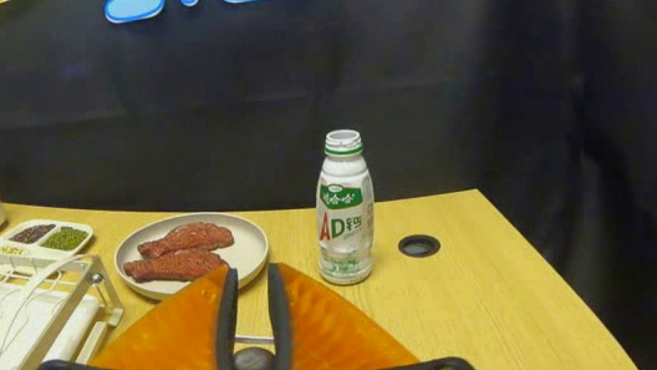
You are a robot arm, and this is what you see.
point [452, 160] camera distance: 25.1 inches
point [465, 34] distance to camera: 21.9 inches
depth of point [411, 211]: 23.5 inches
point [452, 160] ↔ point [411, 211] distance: 4.8 inches
